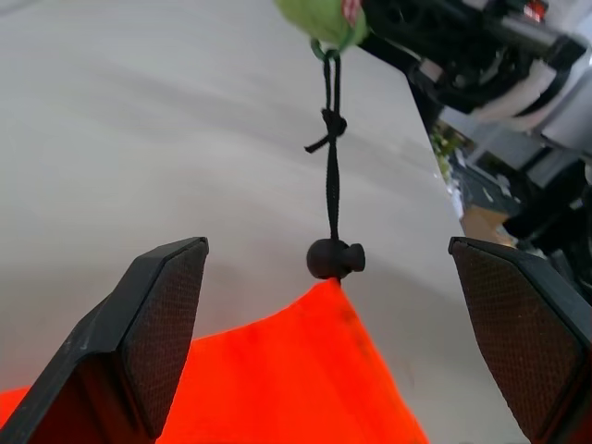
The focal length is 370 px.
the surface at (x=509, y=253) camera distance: 8 cm.
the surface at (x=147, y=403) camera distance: 6 cm.
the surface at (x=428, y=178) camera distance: 39 cm.
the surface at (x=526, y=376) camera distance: 7 cm.
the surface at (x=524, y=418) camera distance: 7 cm.
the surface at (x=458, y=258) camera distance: 10 cm.
